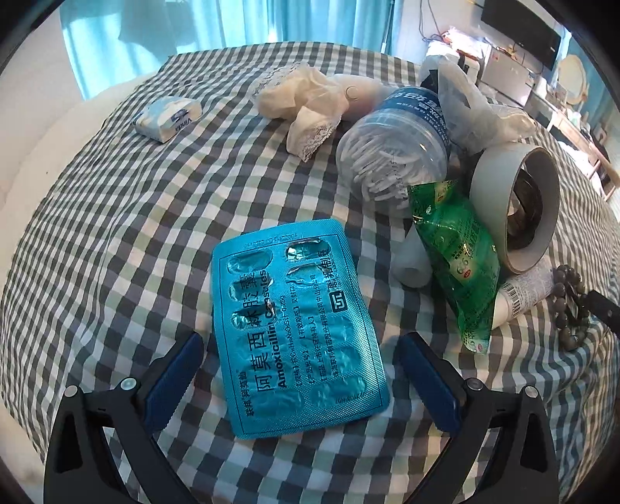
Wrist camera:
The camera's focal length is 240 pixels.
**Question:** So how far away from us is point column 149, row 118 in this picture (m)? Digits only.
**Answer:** 0.167

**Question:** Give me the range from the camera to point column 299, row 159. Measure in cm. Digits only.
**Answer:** 15.3

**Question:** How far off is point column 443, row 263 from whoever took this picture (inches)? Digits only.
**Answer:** 3.5

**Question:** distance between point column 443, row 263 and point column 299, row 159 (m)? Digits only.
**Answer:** 0.115

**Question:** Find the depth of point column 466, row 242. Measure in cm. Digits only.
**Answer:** 8.6

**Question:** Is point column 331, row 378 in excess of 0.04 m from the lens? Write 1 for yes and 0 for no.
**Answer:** 1

